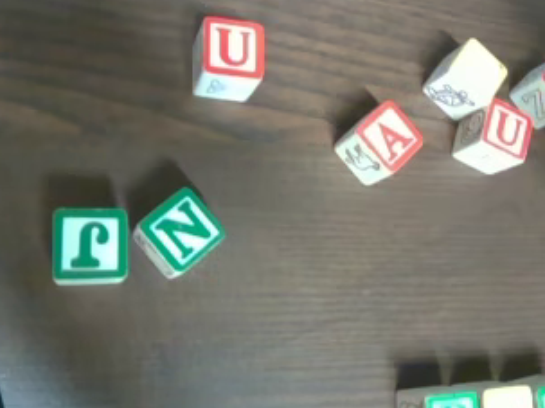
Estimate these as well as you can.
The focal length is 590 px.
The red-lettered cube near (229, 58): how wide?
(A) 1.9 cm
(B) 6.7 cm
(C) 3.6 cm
(C) 3.6 cm

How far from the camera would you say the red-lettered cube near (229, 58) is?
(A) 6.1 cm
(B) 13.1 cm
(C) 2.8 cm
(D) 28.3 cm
(D) 28.3 cm

